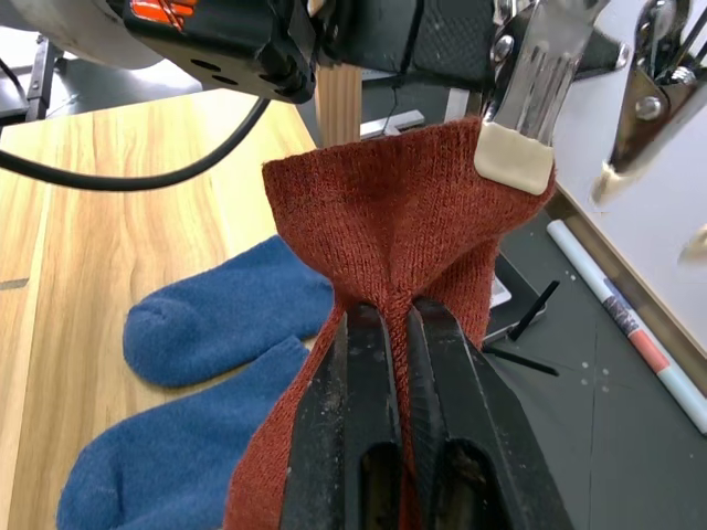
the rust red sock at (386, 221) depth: 4.2 in
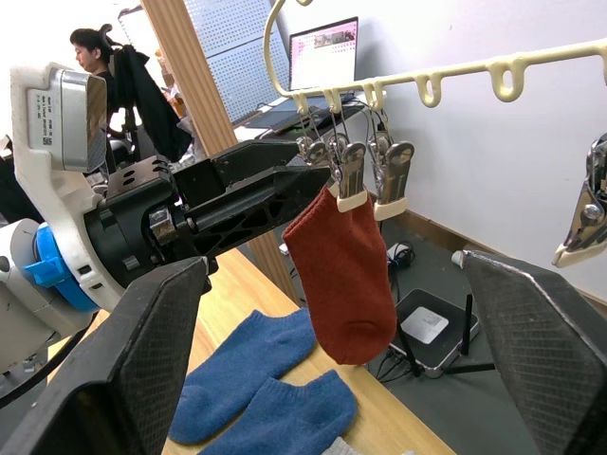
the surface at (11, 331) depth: 6.4 in
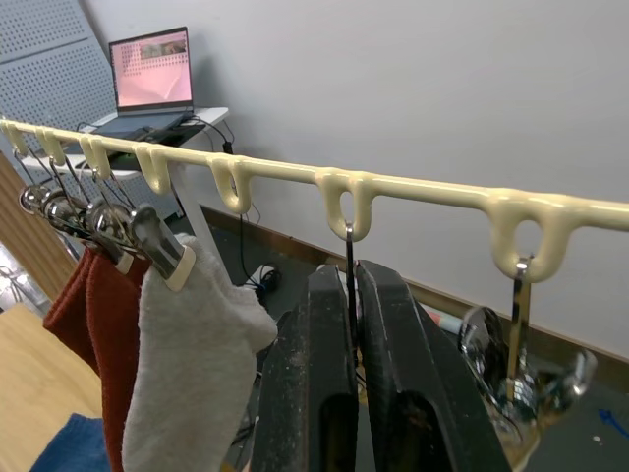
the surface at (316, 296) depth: 3.1 in
